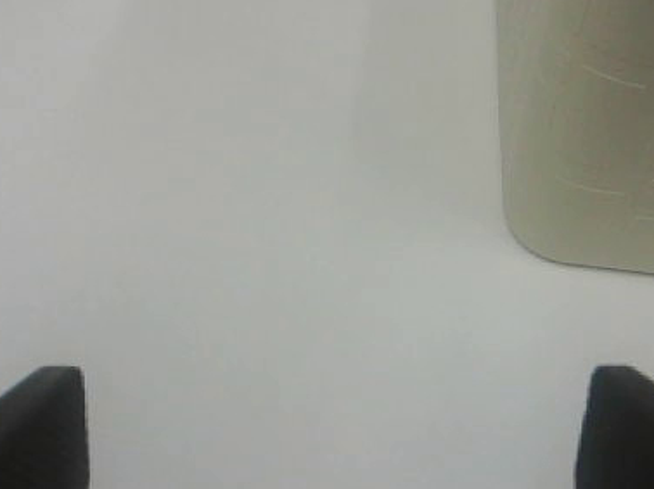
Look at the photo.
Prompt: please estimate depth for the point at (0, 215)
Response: 44.9 centimeters

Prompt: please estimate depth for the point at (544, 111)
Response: 37.7 centimeters

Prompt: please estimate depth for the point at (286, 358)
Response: 40.8 centimeters

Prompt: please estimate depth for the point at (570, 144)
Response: 37.3 centimeters

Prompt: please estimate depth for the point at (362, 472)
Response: 37.5 centimeters

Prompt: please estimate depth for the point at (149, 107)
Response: 50.1 centimeters

